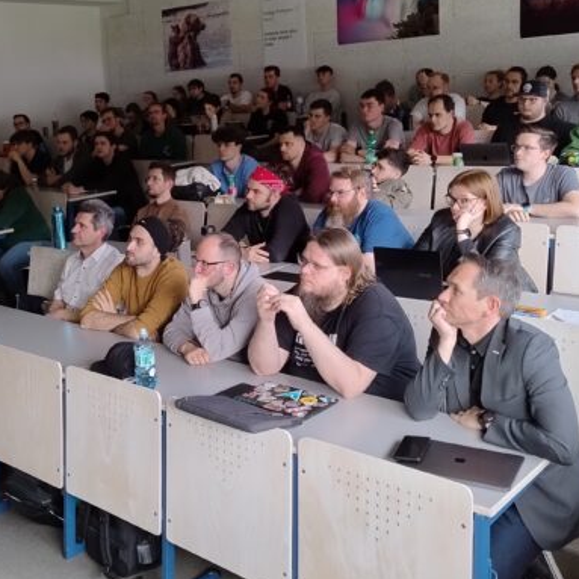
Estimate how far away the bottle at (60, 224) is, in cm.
512.9
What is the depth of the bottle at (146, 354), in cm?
305.6
